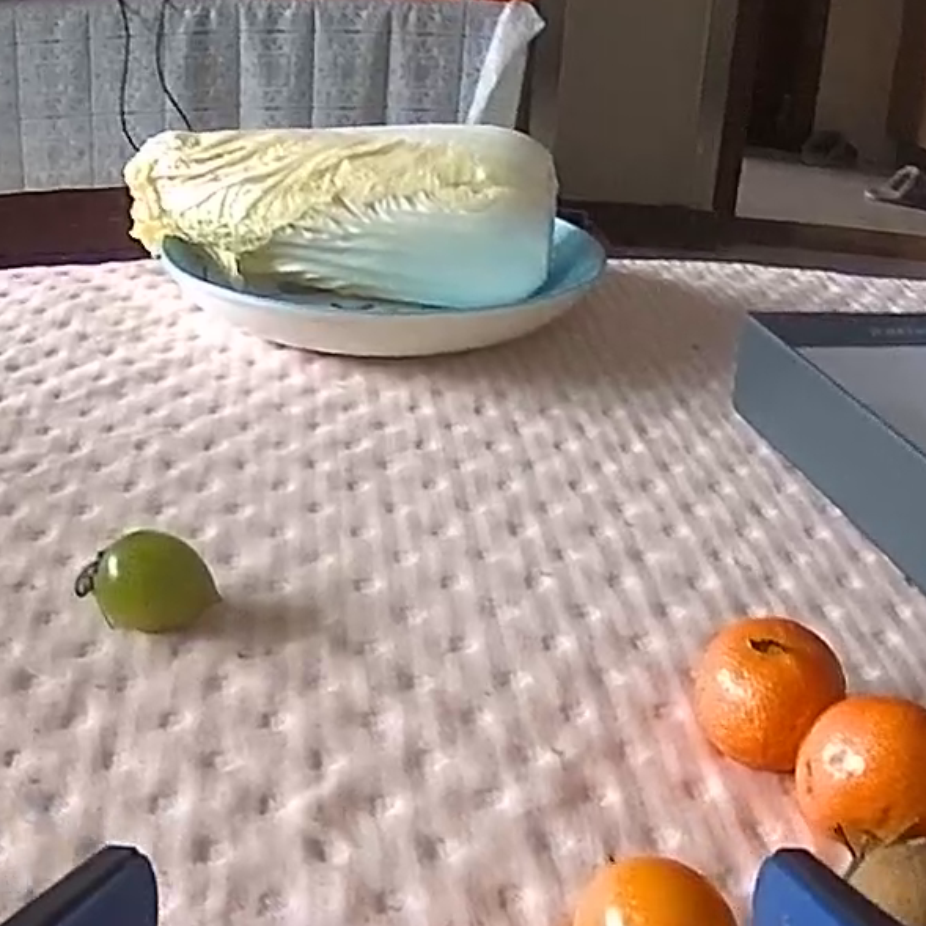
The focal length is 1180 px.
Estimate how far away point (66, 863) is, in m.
0.240
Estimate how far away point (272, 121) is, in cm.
167.9
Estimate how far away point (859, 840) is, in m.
0.243
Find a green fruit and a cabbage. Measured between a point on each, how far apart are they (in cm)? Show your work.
Green fruit: at (150, 584), depth ≈ 30.3 cm
Cabbage: at (412, 214), depth ≈ 47.9 cm
Gap across the image ≈ 16.9 cm
Depth gap = 47.9 − 30.3 = 17.6 cm
Straight-line distance = √(gap across the image² + depth gap²) = √(16.9² + 17.6²) = 24.4 cm
